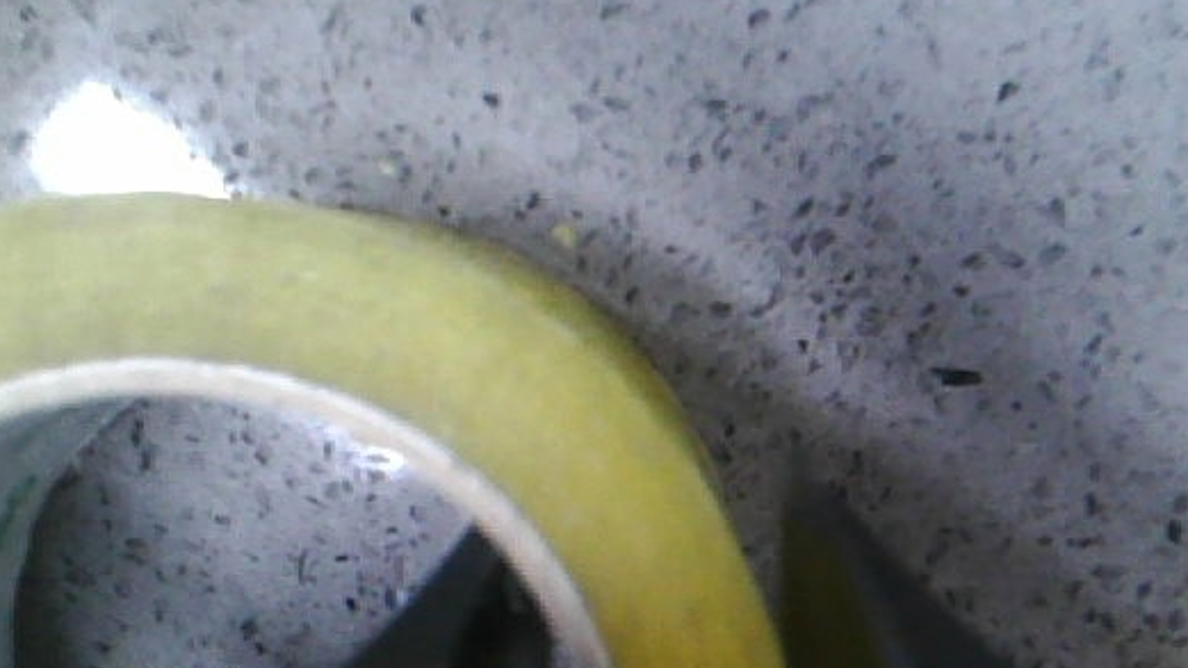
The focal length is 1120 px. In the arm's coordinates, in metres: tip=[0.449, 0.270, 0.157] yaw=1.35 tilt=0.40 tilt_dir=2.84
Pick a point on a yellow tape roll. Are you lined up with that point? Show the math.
Yellow tape roll: at (64, 302)
Spot straight below the gripper: (666, 582)
Gap right in the image ≈ -0.051 m
Gap up in the image ≈ 0.030 m
Image right, in the arm's axes = (cos(yaw), sin(yaw)) = (cos(1.35), sin(1.35)) = (0.219, 0.976)
Image up, in the arm's axes = (-sin(yaw), cos(yaw)) = (-0.976, 0.219)
Move = gap right · image right + gap up · image up = -0.051 · (0.219, 0.976) + 0.030 · (-0.976, 0.219) = (-0.040, -0.043) m
New position = tip + move = (0.449, 0.270) + (-0.040, -0.043) = (0.409, 0.227) m
Length of the move = √((-0.040)² + (-0.043)²) = 0.059 m
Lined up (within 0.02 m)? 0.059 ≥ 0.02, so no
